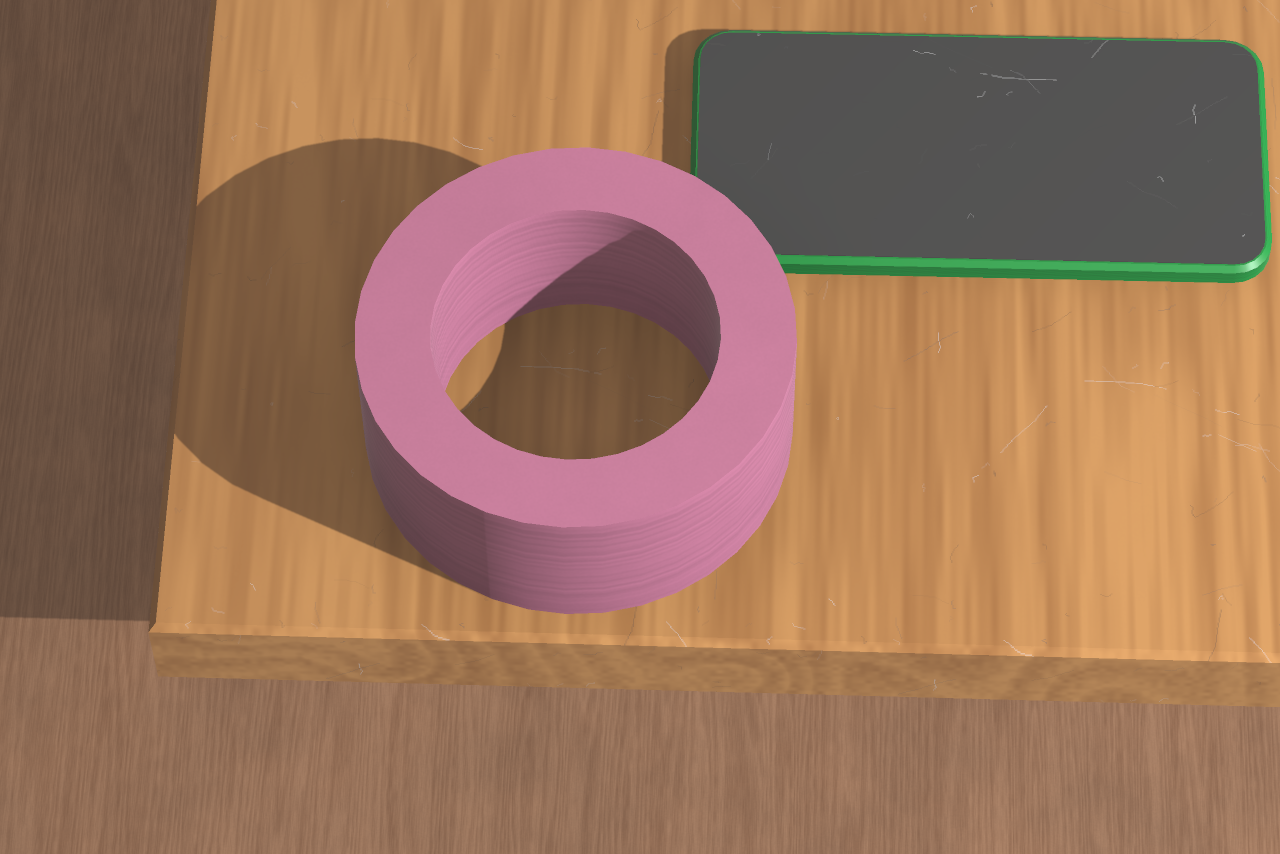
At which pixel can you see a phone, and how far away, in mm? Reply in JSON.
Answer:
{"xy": [990, 153], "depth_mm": 1244}

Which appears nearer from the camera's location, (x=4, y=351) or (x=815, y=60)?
(x=815, y=60)

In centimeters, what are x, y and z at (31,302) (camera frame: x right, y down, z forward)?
(-28.0, -5.7, 206.1)

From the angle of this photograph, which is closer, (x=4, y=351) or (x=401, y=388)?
(x=401, y=388)

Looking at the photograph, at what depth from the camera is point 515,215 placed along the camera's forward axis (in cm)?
118.8

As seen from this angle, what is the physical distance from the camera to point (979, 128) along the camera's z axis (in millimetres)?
1248

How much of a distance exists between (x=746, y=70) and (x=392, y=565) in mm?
180

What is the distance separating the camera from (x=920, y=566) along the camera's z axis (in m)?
1.189

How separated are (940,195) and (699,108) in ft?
0.238

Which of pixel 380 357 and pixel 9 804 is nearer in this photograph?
pixel 380 357

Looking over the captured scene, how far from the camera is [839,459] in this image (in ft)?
3.955

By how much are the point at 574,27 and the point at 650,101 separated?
0.033 metres

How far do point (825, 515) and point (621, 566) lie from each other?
0.066 m

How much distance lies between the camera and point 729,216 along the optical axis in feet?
3.895

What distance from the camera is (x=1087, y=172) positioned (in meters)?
1.241

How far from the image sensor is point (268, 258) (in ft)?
4.062

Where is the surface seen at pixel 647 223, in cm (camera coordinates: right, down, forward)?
(0.2, -5.4, 118.6)

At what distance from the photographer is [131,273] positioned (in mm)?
2069
